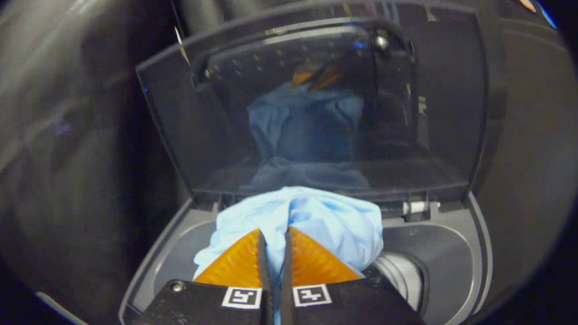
| depth offset the spot at pixel 241,249 relative to the spot at pixel 354,290 | 4.4cm |
| d(the spot at pixel 343,288, the spot at pixel 241,249) | 6.4cm |
| the spot at pixel 339,277 depth | 8.6cm |
